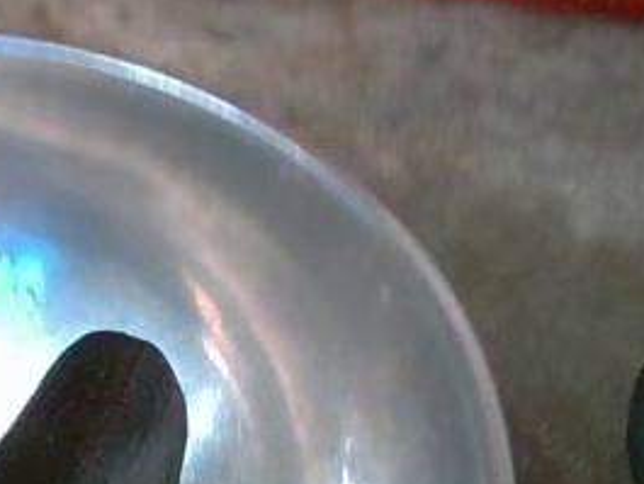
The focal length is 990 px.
Question: Estimate depth: point [239, 473]. No need to be exact.
Answer: 17 centimeters

Question: what depth is point [54, 200] at
No need to be exact.
Answer: 18 centimeters

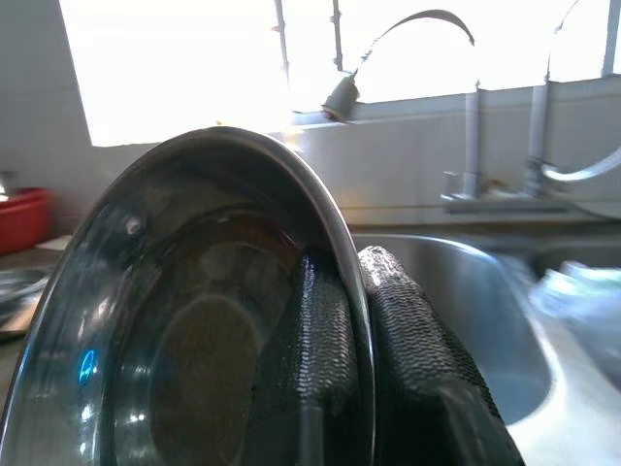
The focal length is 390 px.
Question: Estimate depth: point [381, 38]. No need to be exact.
Answer: 47 centimeters

Question: what depth is point [78, 394] at
No need to be exact.
Answer: 16 centimeters

